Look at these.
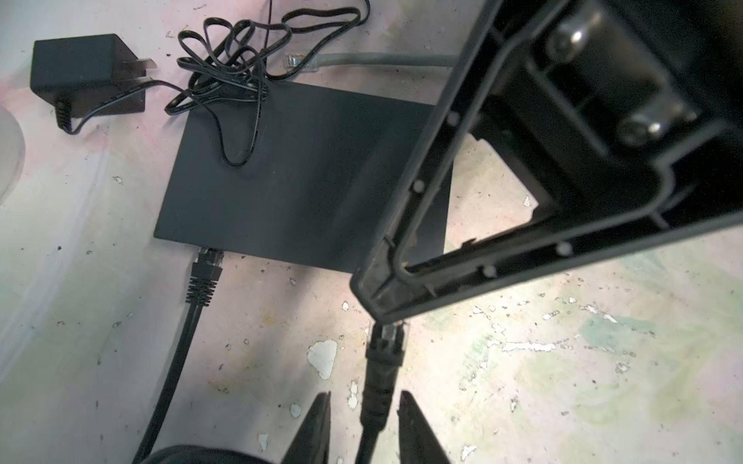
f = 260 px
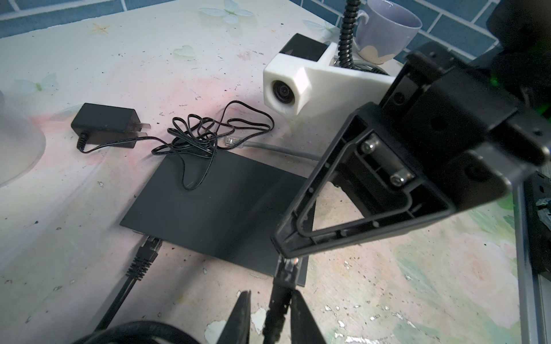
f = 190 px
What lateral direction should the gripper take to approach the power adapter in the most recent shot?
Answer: left
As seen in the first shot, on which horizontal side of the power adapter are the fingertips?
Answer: right
